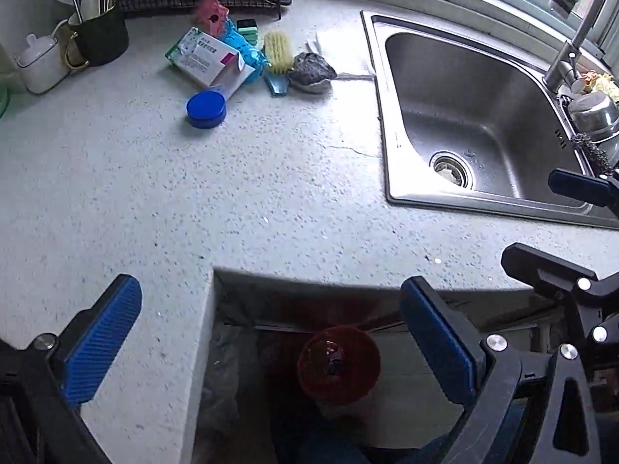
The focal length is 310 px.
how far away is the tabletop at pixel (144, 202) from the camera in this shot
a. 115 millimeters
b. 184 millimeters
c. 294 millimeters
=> c.
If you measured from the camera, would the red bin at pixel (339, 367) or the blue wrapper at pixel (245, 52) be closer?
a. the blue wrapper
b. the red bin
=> a.
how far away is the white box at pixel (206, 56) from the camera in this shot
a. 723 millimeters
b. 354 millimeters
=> b.
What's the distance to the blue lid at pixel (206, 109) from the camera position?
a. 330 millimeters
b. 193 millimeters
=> a.
